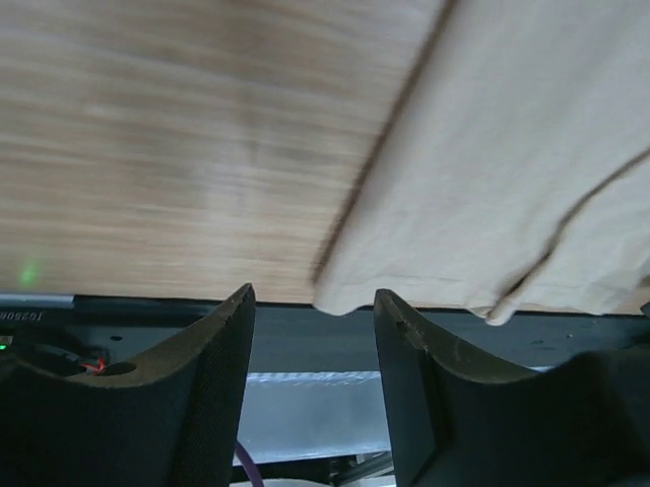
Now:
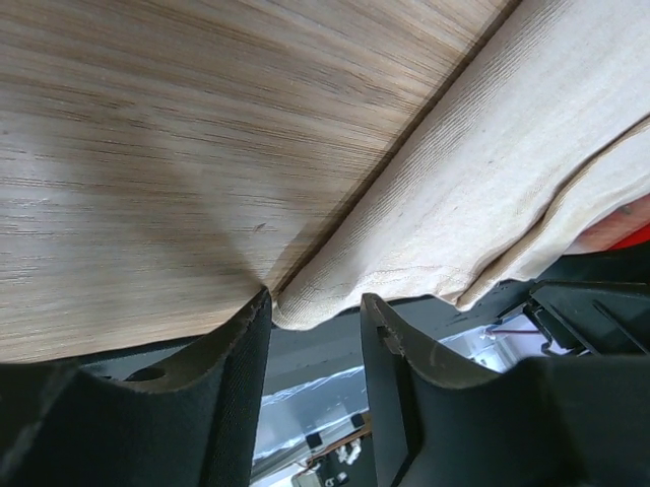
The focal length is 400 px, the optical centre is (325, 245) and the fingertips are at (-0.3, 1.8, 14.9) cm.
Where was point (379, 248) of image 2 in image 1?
[381, 254]
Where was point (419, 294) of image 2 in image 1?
[449, 305]
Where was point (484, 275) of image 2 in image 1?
[509, 295]
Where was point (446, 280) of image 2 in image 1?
[472, 294]
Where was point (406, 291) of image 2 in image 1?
[430, 298]
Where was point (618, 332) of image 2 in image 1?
out of view
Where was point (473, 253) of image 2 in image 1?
[492, 272]
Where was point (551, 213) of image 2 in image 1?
[558, 244]
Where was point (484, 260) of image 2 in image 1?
[507, 281]
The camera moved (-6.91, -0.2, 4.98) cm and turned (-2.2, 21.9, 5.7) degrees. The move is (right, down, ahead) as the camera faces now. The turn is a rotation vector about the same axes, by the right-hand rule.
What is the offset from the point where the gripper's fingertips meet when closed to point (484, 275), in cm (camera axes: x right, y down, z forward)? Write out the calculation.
In image 1: (509, 295)
Lens distortion: small
Without the rotation = (509, 295) rotated by (2.2, -21.9, -5.7) degrees = (347, 266)
Parallax in x = 347 - 484 = -137 px
Pixels from centre = 347 - 325 = 22 px
Depth = (focal length * move right - pixels from centre * move ahead) / parallax = (400 * (-6.91) - 22 * 4.98) / (-137) = (-2764 - 109.56) / (-137) = -2873.56 / (-137) = 21.0 cm
Right of the camera = (x - centre x) * depth / focal length = (484 - 325) * 21.0 / 400 = 8.3 cm
Down from the camera = (y - centre y) * depth / focal length = (275 - 245) * 21.0 / 400 = 1.6 cm
Offset = (right, down, depth) - fingertips = (8.3, 1.6, 21.0) - (-0.3, 1.8, 14.9) = (8.6, -0.2, 6.1) cm
Between the fingers? no
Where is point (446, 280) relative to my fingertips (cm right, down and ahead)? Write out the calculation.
In image 1: (472, 294)
Lens distortion: small
Without the rotation = (472, 294) rotated by (2.2, -21.9, -5.7) degrees = (316, 269)
Parallax in x = 316 - 446 = -130 px
Pixels from centre = 316 - 325 = -9 px
Depth = (focal length * move right - pixels from centre * move ahead) / parallax = (400 * (-6.91) - (-9) * 4.98) / (-130) = (-2764 - (-44.82)) / (-130) = -2719.18 / (-130) = 20.9 cm
Right of the camera = (x - centre x) * depth / focal length = (446 - 325) * 20.9 / 400 = 6.3 cm
Down from the camera = (y - centre y) * depth / focal length = (280 - 245) * 20.9 / 400 = 1.8 cm
Offset = (right, down, depth) - fingertips = (6.3, 1.8, 20.9) - (-0.3, 1.8, 14.9) = (6.6, 0.0, 6.0) cm
Between the fingers? no
